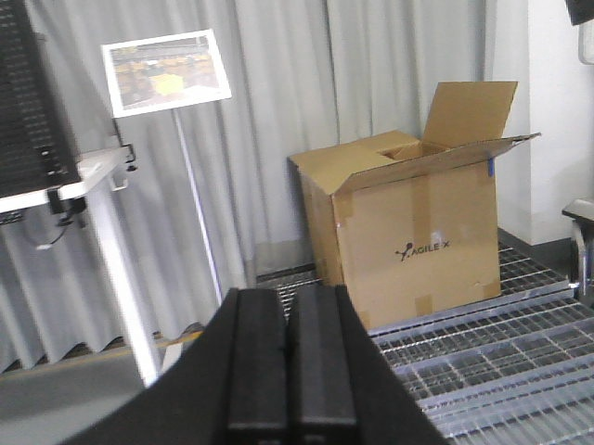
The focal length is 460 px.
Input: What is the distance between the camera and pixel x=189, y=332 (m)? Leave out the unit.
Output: 1.908
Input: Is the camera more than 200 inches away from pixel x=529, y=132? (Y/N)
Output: N.
